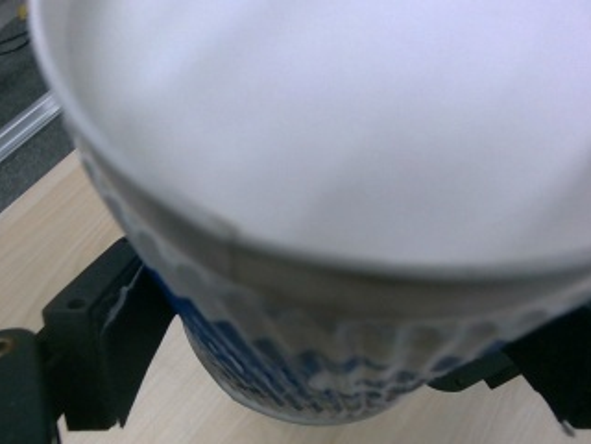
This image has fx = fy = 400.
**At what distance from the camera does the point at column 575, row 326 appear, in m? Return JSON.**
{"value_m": 0.070}

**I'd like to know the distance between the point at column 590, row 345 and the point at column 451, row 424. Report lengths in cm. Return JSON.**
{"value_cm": 35.1}

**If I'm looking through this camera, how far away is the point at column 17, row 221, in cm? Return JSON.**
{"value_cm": 41.6}

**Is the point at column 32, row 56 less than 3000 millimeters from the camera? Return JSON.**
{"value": true}

